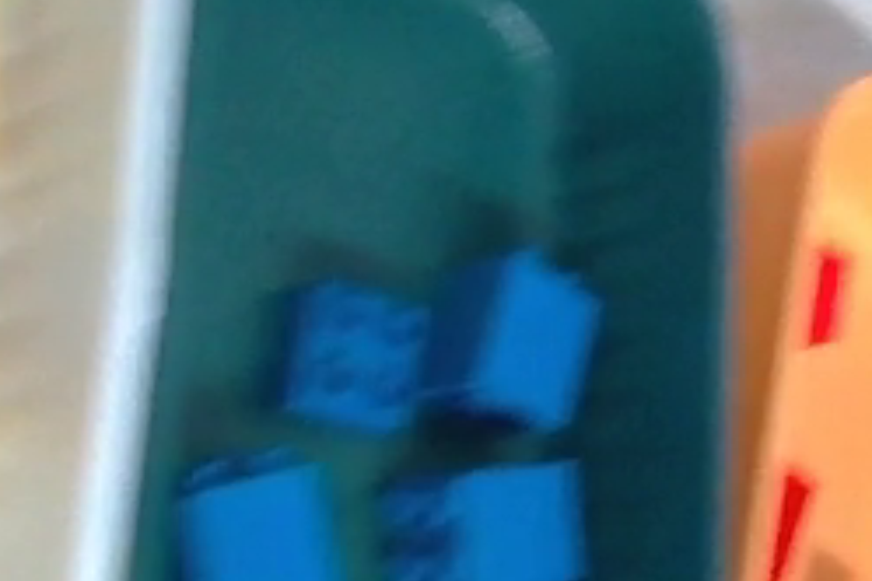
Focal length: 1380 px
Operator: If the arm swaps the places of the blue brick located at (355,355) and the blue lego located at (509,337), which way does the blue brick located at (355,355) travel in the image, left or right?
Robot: right
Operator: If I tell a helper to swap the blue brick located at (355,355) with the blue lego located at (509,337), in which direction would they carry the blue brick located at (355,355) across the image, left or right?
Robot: right
